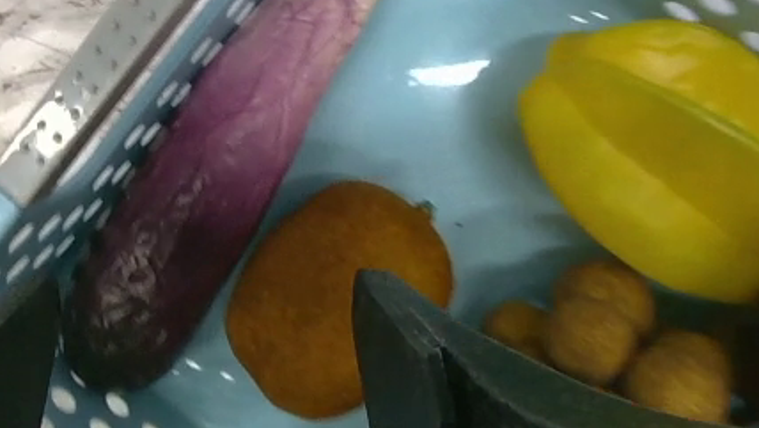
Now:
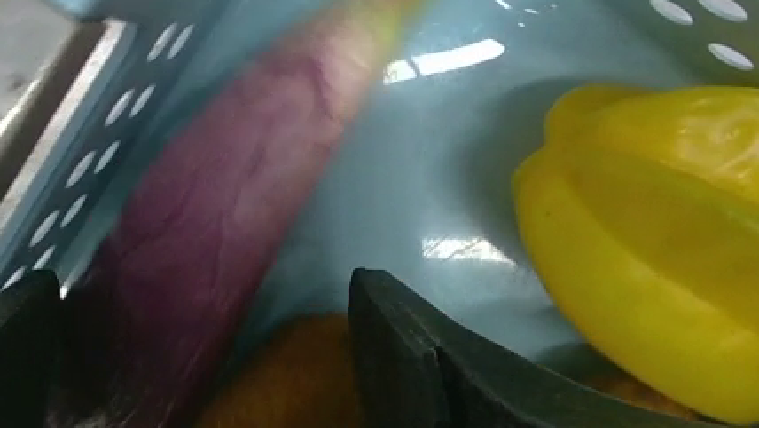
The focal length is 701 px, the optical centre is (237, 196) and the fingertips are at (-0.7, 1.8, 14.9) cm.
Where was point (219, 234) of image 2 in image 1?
[282, 107]
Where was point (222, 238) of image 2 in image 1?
[284, 111]
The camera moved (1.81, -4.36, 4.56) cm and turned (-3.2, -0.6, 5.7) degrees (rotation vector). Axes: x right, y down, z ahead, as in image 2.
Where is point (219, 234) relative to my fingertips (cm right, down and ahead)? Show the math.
Same point in image 1: (282, 107)
Lens distortion: small
Corrected for the turn = (282, 107) rotated by (3.2, 0.6, -5.7) degrees = (279, 62)
Disparity in y = 62 - 234 = -172 px
Pixels from centre = 62 - 196 = -134 px
Depth = (focal length · move down - pixels from centre · move ahead) / disparity = (701 · (-4.36) - (-134) · 4.56) / (-172) = (-3056.36 - (-611.04)) / (-172) = -2445.32 / (-172) = 14.2 cm
Right of the camera = (x - centre x) · depth / focal length = (219 - 237) · 14.2 / 701 = -0.4 cm
Down from the camera = (y - centre y) · depth / focal length = (234 - 196) · 14.2 / 701 = 0.8 cm
From the fingertips = (right, down, depth) - fingertips = (-0.4, 0.8, 14.2) - (-0.7, 1.8, 14.9) = (0.3, -1.0, -0.7) cm
Would closing now pinch that exact spot? maybe
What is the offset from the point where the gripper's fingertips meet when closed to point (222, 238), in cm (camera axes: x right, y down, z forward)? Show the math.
Same point in image 1: (284, 111)
Lens distortion: small
Corrected for the turn = (284, 111) rotated by (3.2, 0.6, -5.7) degrees = (281, 66)
Disparity in y = 66 - 238 = -172 px
Pixels from centre = 66 - 196 = -130 px
Depth = (focal length · move down - pixels from centre · move ahead) / disparity = (701 · (-4.36) - (-130) · 4.56) / (-172) = (-3056.36 - (-592.8)) / (-172) = -2463.56 / (-172) = 14.3 cm
Right of the camera = (x - centre x) · depth / focal length = (222 - 237) · 14.3 / 701 = -0.3 cm
Down from the camera = (y - centre y) · depth / focal length = (238 - 196) · 14.3 / 701 = 0.9 cm
From the fingertips = (right, down, depth) - fingertips = (-0.3, 0.9, 14.3) - (-0.7, 1.8, 14.9) = (0.4, -0.9, -0.6) cm
Would closing now pinch that exact spot? maybe
